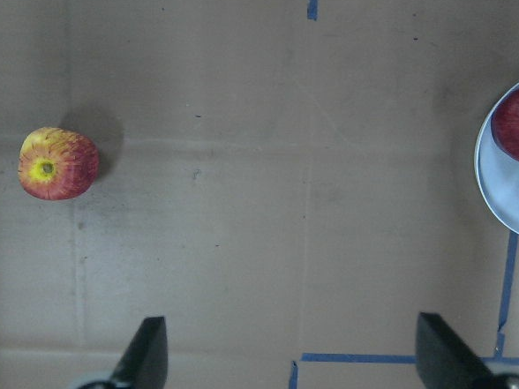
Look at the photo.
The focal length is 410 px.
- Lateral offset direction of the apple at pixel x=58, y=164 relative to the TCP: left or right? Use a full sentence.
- Relative to the end effector, the apple at pixel x=58, y=164 falls on the left.
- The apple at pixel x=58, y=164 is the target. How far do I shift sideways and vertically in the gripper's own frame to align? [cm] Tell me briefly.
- It's 19.5 cm to the left and 4.8 cm up.
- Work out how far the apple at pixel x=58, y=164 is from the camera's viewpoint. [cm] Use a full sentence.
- In camera coordinates, the apple at pixel x=58, y=164 has a depth of 37.2 cm.
